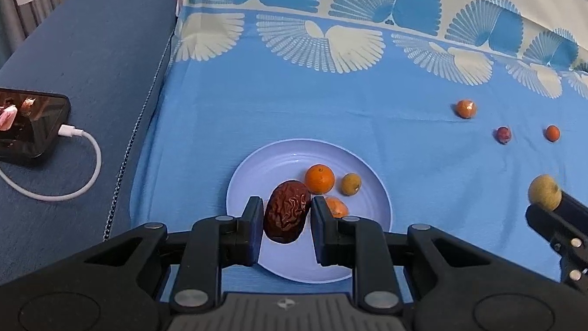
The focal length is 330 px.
To centre the red fruit located at (502, 134) in a zoomed-in view, which direction should the view window pan, left or right?
Answer: right
If this photo were printed and then turned round through a half circle, which side would the phone be on, left or right?
Answer: right
If the red fruit located at (502, 134) is struck on the side facing away from the phone, which way does it get knocked from the camera's view, left or right?
Answer: left
Treating the picture as a map oriented with south at the top, which is further south: the red fruit located at (502, 134) or the dark date?
Answer: the red fruit
